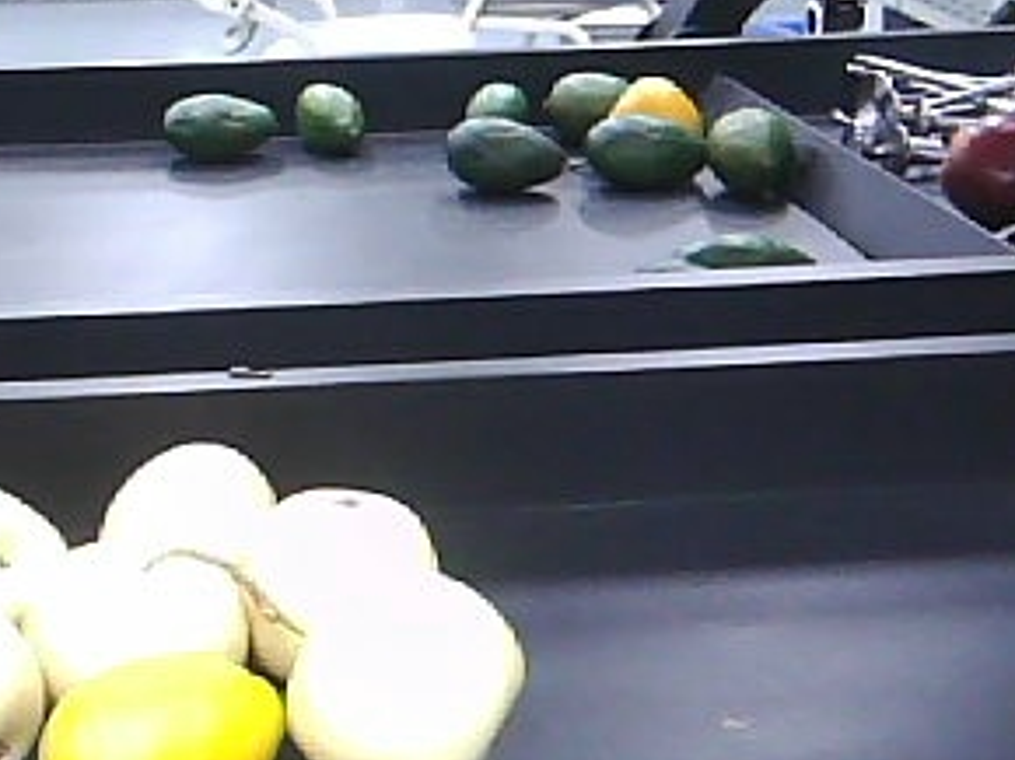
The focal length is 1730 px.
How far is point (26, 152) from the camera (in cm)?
155.7
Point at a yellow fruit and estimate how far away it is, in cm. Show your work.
Pixel: (155, 751)
Edges: (40, 752), (274, 752)
Apparent span = 274 - 40 = 234 px
True span ≈ 8.0 cm
Distance from the camera = focal length * true span / apparent span = 1730 * 8.0 / 234 = 59.1 cm
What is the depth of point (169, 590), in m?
0.646
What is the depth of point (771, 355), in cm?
83.6
